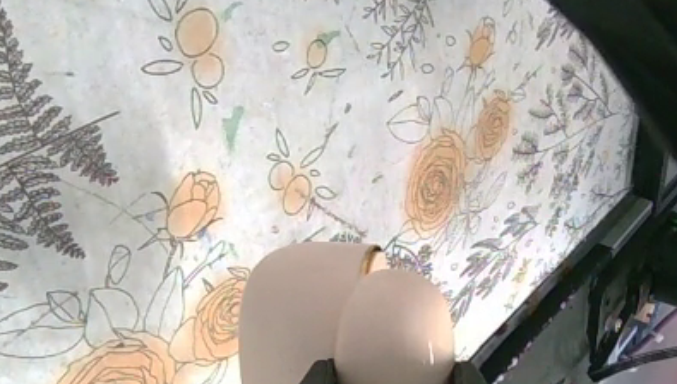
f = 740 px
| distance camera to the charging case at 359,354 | 129 mm |
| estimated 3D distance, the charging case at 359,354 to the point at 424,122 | 154 mm |
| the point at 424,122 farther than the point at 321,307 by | 122 mm |
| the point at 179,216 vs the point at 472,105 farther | the point at 472,105 |
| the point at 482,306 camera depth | 347 mm |
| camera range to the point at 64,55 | 165 mm |
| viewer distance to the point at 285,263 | 158 mm |
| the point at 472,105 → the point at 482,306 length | 105 mm |
